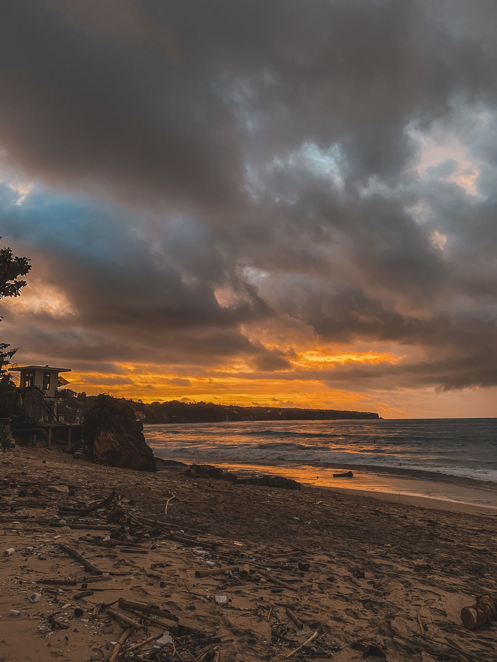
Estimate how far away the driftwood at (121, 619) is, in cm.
418.0
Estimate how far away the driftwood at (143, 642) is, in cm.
388.4
